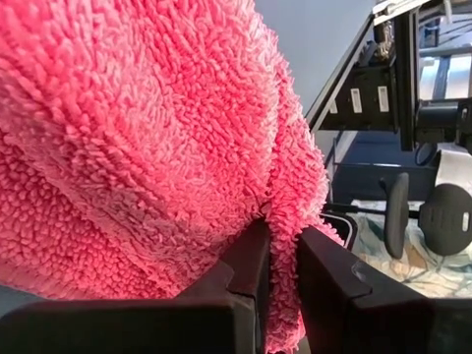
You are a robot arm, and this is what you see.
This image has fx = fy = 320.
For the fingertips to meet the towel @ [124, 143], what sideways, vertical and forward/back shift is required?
left by 3.9 centimeters, up by 3.8 centimeters, back by 2.4 centimeters
